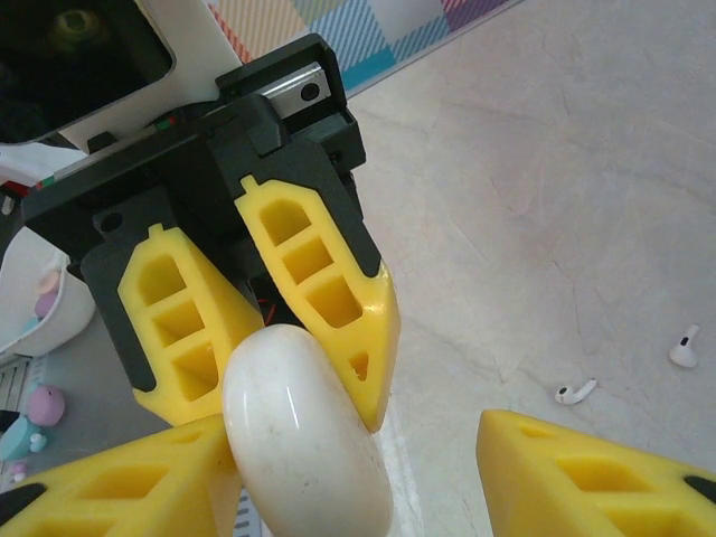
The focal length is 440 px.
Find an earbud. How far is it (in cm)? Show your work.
Pixel: (565, 396)
Edge pixels: (555, 399), (594, 388)
Span in pixels = √((594 - 555)² + (399 - 388)²) = 41 px
Actual span ≈ 3.0 cm
Depth = focal length × actual span / span in pixels = 440 × 3.0 / 41 = 32.2 cm
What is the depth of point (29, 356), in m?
0.652
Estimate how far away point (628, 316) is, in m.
0.338
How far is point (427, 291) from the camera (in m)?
0.425
